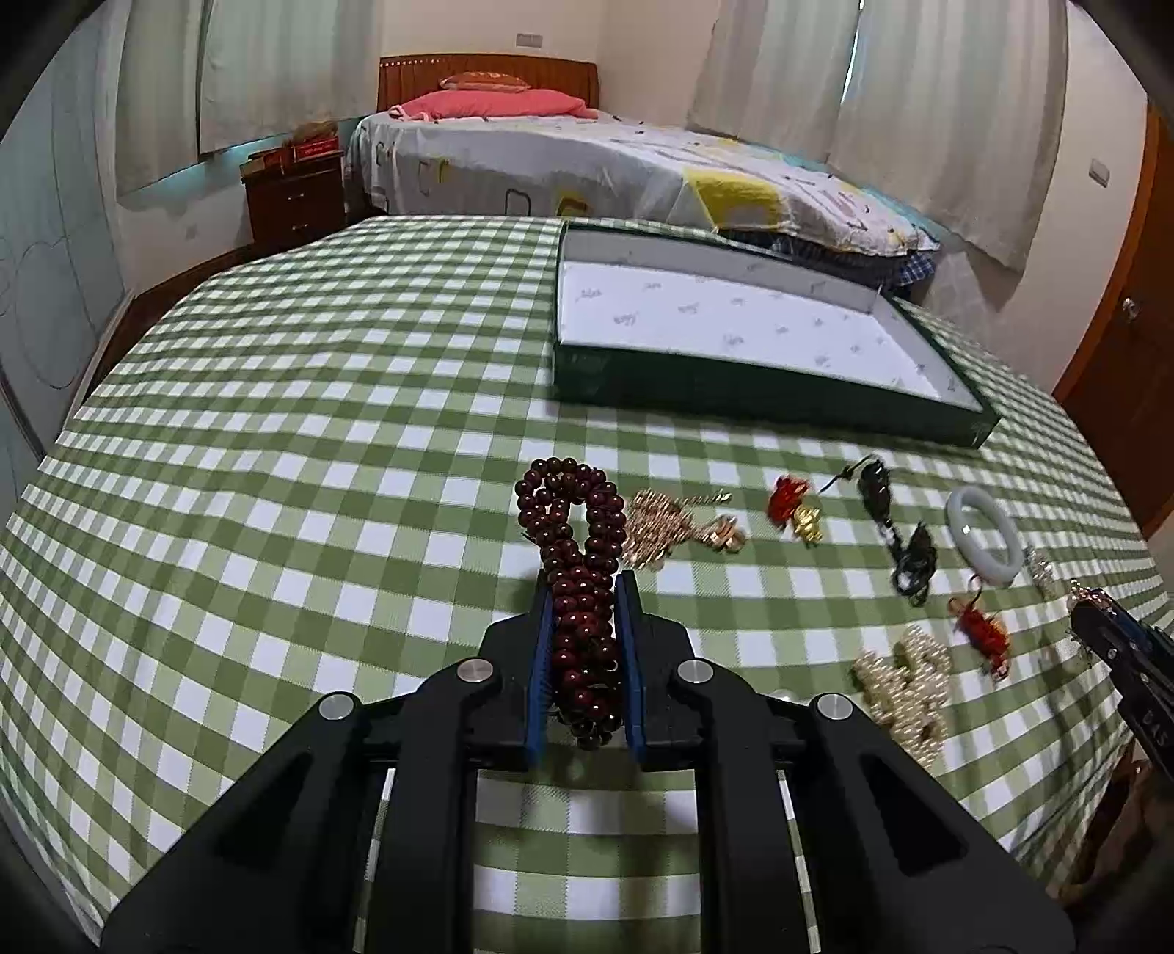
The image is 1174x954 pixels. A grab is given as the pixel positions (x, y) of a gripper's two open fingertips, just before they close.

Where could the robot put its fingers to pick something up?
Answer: [[869, 537], [933, 530]]

